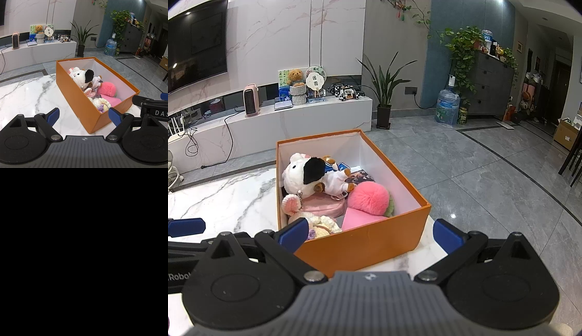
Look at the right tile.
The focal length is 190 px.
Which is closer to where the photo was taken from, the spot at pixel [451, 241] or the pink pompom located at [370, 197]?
the spot at pixel [451, 241]
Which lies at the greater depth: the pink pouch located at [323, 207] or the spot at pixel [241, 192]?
the spot at pixel [241, 192]
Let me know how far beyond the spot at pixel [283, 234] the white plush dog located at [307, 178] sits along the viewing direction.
about 227 millimetres
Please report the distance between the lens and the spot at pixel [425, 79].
about 2014 millimetres
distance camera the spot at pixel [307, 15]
about 1142 millimetres
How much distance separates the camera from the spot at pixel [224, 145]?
about 1200 millimetres
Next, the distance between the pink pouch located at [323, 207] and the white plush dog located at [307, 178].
about 70 millimetres
